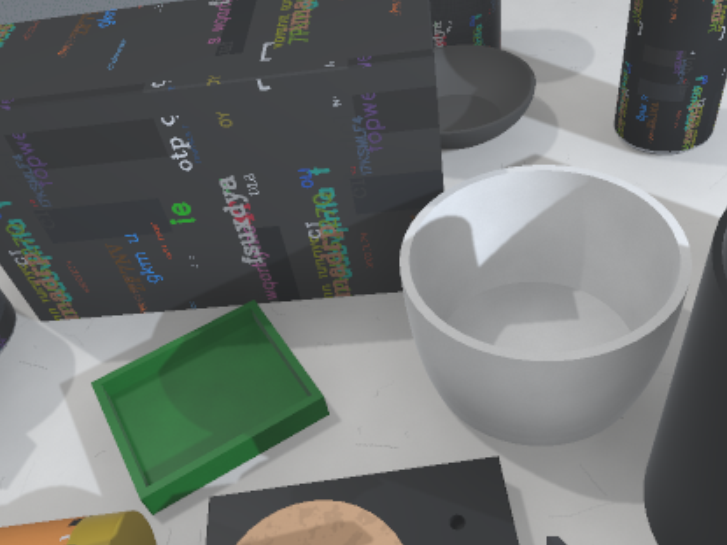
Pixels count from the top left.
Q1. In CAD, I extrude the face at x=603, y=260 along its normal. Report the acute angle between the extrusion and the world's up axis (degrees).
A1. 82°

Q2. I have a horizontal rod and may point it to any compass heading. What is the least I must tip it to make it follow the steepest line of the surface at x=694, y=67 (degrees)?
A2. 90°

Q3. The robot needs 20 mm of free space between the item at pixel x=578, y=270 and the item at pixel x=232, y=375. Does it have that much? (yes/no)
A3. Yes

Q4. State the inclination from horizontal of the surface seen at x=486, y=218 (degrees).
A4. 87°

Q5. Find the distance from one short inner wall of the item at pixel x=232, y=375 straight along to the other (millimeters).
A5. 76 mm

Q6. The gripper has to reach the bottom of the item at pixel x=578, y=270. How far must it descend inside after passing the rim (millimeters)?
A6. 60 mm

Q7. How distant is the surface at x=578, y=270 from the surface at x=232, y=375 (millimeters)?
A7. 167 mm

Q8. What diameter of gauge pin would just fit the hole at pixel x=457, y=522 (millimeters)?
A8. 6 mm

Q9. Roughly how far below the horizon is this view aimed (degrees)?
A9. 43°

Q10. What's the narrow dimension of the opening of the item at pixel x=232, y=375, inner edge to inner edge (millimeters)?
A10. 64 mm

